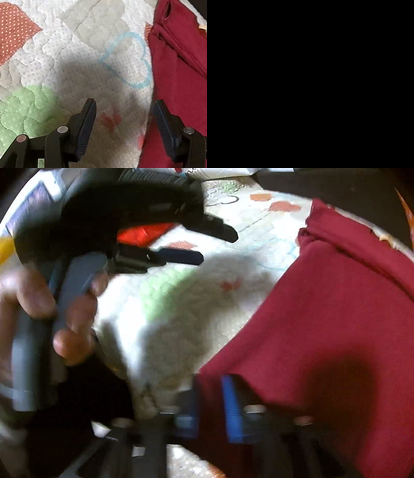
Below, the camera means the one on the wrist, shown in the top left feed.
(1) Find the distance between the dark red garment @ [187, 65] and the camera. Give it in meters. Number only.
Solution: 0.278
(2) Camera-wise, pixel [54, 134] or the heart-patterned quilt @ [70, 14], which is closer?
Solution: pixel [54, 134]
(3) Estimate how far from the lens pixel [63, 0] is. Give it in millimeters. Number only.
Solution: 198
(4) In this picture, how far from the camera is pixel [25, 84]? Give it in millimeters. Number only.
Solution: 143
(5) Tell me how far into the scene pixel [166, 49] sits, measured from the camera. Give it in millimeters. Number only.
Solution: 246
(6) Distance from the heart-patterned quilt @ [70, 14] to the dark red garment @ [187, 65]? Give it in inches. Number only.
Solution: 10.2
